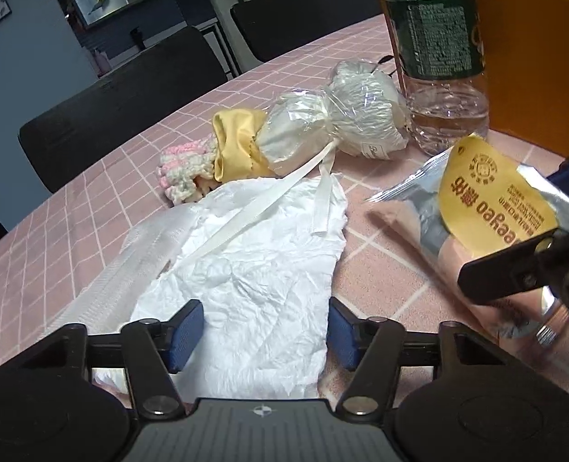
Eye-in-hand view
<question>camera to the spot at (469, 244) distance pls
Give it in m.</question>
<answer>0.140 meters</answer>
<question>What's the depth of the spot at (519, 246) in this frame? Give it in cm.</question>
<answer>10.1 centimeters</answer>
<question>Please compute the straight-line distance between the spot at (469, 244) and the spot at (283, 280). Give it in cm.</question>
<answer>9.1 centimeters</answer>
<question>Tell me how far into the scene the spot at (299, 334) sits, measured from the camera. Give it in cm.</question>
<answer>14.3 centimeters</answer>
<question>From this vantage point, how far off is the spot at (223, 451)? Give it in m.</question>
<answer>0.048 meters</answer>
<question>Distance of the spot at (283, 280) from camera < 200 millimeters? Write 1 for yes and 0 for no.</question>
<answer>1</answer>
